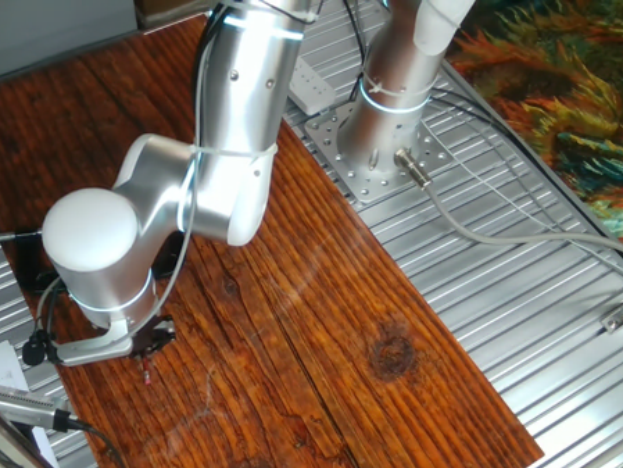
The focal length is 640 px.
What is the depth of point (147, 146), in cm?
71.6
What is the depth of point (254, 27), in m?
0.630
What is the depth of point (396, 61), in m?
1.022
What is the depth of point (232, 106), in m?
0.657
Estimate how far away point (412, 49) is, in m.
0.990
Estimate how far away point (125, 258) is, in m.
0.647
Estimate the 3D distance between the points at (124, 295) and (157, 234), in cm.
7.7
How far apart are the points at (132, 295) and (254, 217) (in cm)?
16.3
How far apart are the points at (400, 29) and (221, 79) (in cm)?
44.8
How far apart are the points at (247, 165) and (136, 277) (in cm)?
17.1
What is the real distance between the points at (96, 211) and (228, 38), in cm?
21.6
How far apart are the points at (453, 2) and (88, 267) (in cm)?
65.1
